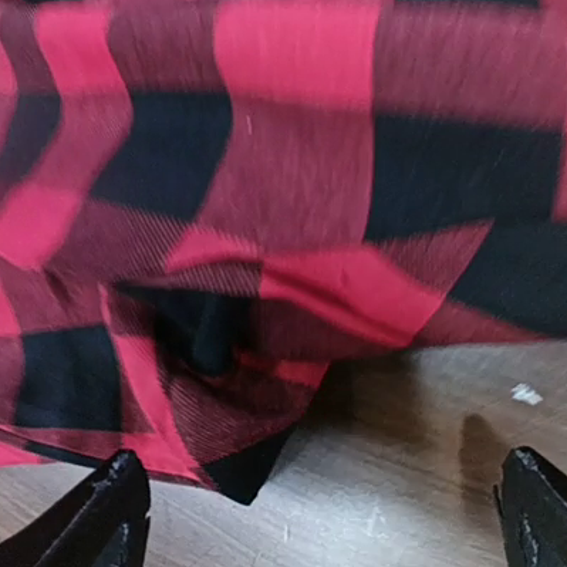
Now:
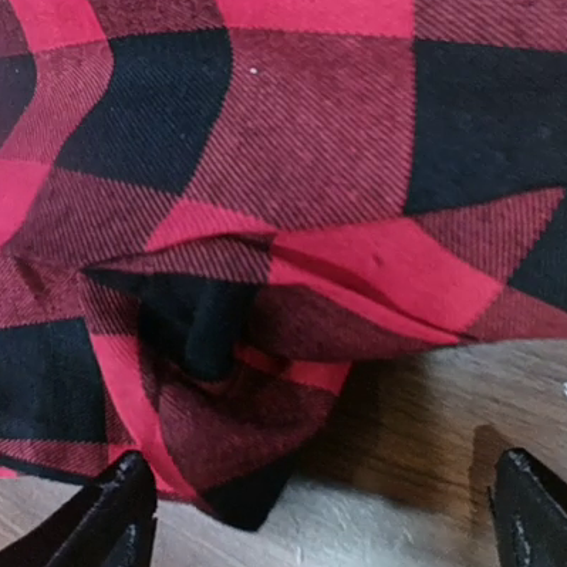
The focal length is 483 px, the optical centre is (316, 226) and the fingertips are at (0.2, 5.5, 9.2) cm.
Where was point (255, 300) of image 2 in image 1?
[249, 310]
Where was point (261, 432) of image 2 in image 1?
[253, 417]
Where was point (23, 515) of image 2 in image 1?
[40, 500]
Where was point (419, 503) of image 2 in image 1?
[390, 487]
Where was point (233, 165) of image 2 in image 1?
[234, 201]
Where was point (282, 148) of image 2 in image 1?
[271, 188]
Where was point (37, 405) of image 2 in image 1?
[63, 398]
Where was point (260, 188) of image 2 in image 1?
[254, 219]
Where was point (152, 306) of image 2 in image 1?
[166, 313]
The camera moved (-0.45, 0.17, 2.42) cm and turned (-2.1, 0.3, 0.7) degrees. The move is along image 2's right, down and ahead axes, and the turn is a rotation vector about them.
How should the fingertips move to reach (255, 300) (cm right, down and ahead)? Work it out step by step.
Same point in image 1: (249, 310)
Lens distortion: small
Corrected for the turn = (249, 310) rotated by (2.1, -0.3, -0.7) degrees = (248, 293)
Shift in x = 248 − 255 = -7 px, too small to triangulate
Depth by eye ≈ 9.8 cm
Right of the camera = (x − centre x) × depth / focal length = (255 − 316) × 9.8 / 483 = -1.2 cm
Down from the camera = (y − centre y) × depth / focal length = (300 − 226) × 9.8 / 483 = 1.5 cm
From the fingertips = (right, down, depth) − fingertips = (-1.2, 1.5, 9.8) − (0.2, 5.5, 9.2) = (-1.4, -4.0, 0.6) cm
If I closed now, would that point be between the fingertips? no
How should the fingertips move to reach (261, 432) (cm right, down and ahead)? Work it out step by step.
Same point in image 1: (253, 417)
Lens distortion: significant, but it mostly cancels in the depth
Corrected for the turn = (253, 417) rotated by (2.1, -0.3, -0.7) degrees = (254, 398)
Shift in y = 398 − 432 = -34 px
Pixels from centre = 398 − 226 = 172 px
Depth = (focal length × move down − pixels from centre × move ahead) / shift = (483 × 0.17 − 172 × 2.42) / (-34) = (82.11 − 416.24) / (-34) = -334.13 / (-34) = 9.8 cm
Right of the camera ≈ -1.2 cm
Down from the camera ≈ 4.5 cm
From the fingertips = (right, down, depth) − fingertips = (-1.2, 4.5, 9.8) − (0.2, 5.5, 9.2) = (-1.4, -1.0, 0.6) cm
If I closed now, would that point be between the fingertips? maybe
